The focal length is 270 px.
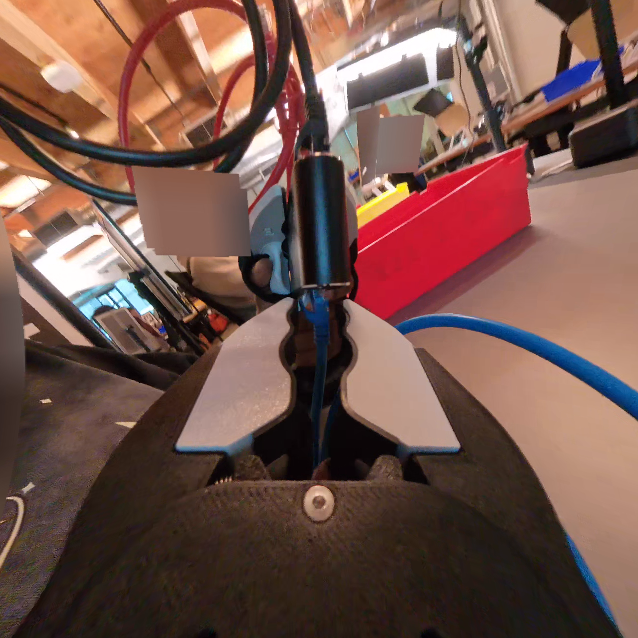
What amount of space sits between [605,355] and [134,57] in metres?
0.332

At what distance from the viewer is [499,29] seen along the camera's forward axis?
13.494 feet

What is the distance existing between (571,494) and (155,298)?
83.5 centimetres

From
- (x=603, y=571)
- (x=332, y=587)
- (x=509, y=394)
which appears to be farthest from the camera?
(x=509, y=394)

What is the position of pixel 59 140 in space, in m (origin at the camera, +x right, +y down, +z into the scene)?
(-0.085, -0.059, 0.088)

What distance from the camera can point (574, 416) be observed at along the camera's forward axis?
0.152 metres

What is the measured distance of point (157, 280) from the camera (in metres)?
0.700

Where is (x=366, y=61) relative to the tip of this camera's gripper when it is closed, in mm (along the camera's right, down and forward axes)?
(125, -670, 562)

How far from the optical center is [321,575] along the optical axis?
0.042 m

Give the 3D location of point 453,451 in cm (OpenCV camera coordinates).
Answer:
(3.2, 3.1, 6.3)

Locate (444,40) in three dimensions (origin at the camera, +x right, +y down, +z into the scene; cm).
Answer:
(30.3, -67.4, 64.7)

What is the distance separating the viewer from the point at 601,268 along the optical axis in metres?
0.237

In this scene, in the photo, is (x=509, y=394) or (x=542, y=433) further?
(x=509, y=394)

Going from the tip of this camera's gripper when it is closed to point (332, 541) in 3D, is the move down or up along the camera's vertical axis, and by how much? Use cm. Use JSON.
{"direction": "down", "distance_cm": 4.6}

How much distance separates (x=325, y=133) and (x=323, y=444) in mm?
169

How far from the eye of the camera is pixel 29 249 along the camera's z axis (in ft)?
13.033

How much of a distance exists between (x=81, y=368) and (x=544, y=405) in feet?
1.317

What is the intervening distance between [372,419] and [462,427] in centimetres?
2.3

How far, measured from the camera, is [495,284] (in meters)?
0.303

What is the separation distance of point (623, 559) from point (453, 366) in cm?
14.1

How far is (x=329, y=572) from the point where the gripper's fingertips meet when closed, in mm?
113

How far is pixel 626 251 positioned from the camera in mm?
239

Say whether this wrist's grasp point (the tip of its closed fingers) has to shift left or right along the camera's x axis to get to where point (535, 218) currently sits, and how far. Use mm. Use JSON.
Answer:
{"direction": "right", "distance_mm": 313}

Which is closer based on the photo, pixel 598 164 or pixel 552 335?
pixel 552 335

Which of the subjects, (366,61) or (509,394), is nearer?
(509,394)

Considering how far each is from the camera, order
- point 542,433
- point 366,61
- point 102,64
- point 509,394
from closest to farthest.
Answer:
point 542,433
point 509,394
point 366,61
point 102,64

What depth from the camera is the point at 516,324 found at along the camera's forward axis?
23.5cm
